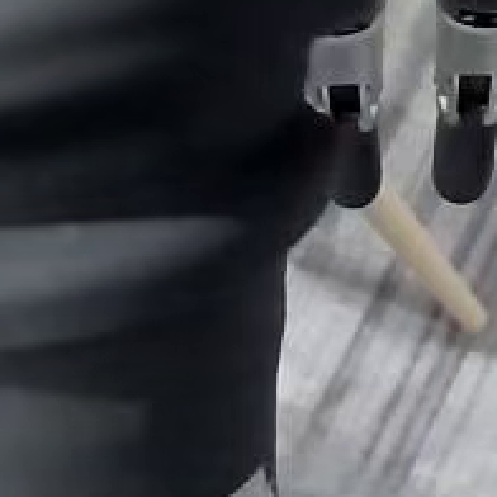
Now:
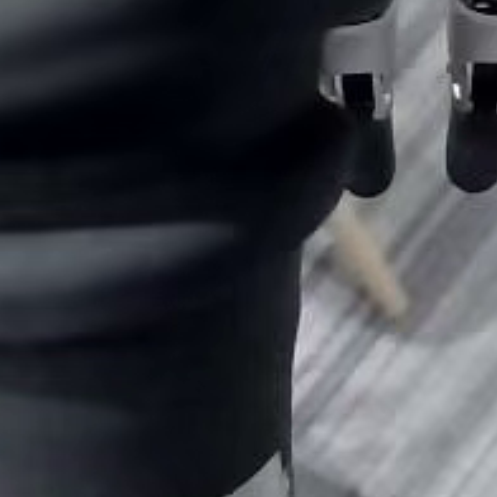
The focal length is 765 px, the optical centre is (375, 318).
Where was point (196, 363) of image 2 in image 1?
on the gripper
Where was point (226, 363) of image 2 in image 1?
on the gripper
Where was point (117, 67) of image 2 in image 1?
on the gripper
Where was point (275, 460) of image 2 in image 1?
on the gripper
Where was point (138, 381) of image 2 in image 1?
on the gripper
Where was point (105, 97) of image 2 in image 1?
on the gripper
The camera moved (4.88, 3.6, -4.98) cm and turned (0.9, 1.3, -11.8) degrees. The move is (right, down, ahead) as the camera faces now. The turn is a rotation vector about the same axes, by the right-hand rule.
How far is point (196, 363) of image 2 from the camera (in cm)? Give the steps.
Same point in image 1: it moves with the camera, so can't triangulate
Depth by eye ≈ 4.8 cm
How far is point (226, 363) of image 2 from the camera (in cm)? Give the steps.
Same point in image 1: it moves with the camera, so can't triangulate
Depth by eye ≈ 5.0 cm
